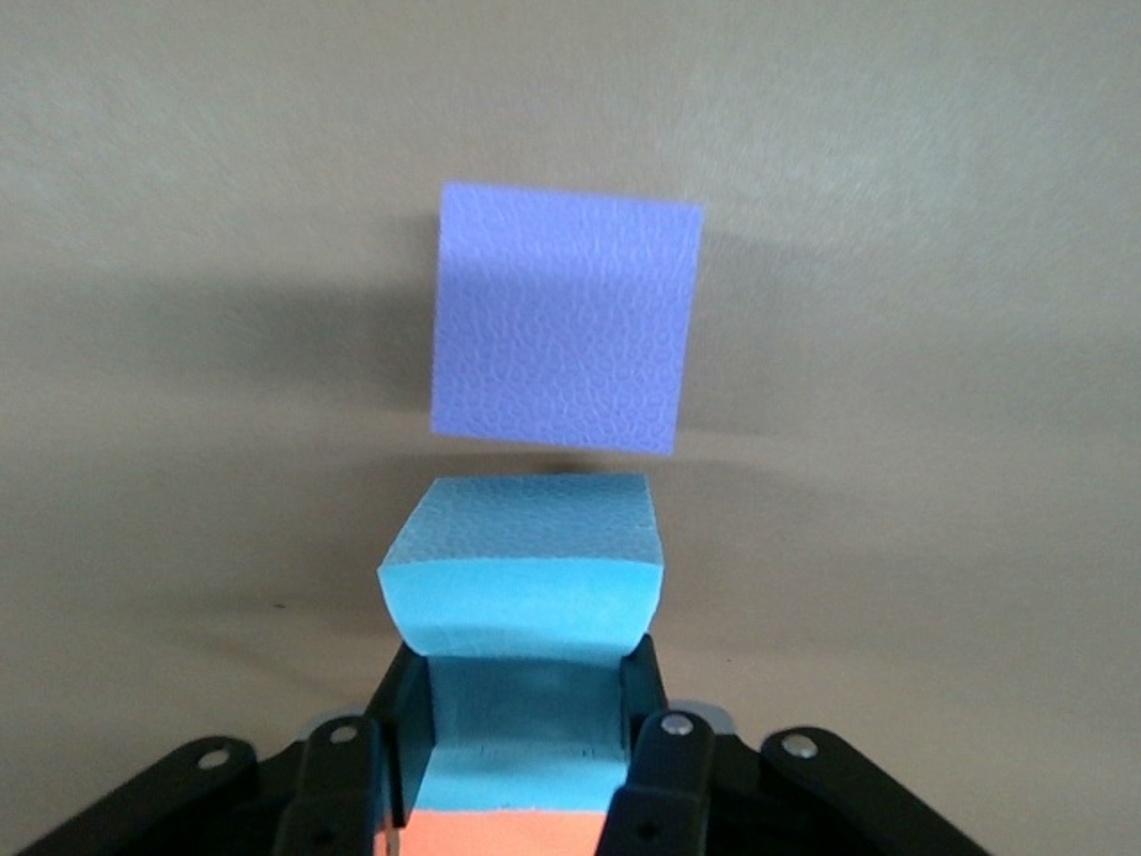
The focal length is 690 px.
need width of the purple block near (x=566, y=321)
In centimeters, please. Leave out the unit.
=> 5.7
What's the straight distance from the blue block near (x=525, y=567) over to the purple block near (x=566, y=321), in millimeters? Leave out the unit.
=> 56
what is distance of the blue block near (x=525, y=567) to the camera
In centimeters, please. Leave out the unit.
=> 14.7
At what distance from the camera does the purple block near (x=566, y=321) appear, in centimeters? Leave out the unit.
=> 15.8
